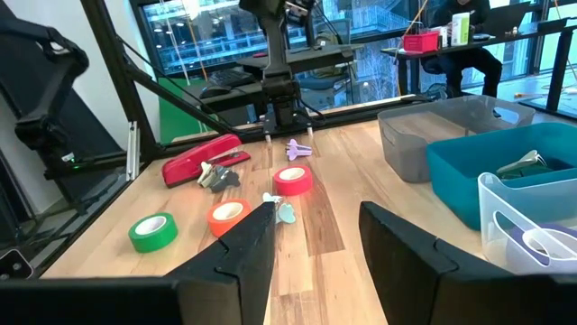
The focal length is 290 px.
Q: How far is the blue bin at (463, 157) from me, looking through this camera, in cm? Reply in plain English.
A: Its depth is about 41.1 cm.
Q: How far is the blue bin at (463, 157) displaced sideways from the gripper fingers, in cm? Reply in plain English.
A: I'd say 23.0 cm to the right.
Q: How far is the orange tape at (231, 210) from the end of the gripper fingers, in cm? Reply in plain English.
A: It's 33.4 cm.
